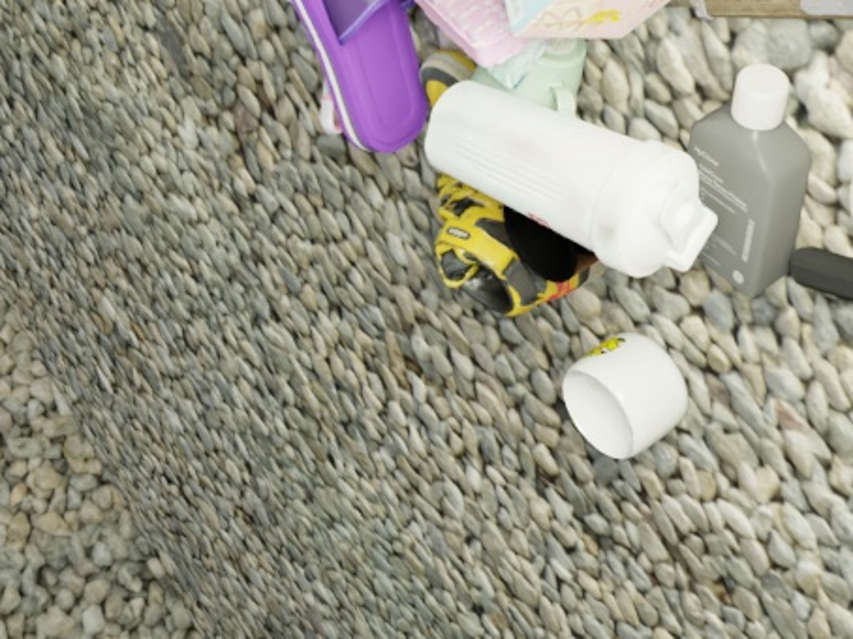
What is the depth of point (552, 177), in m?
1.190
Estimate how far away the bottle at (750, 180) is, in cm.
121.9
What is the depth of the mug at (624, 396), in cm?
146.7
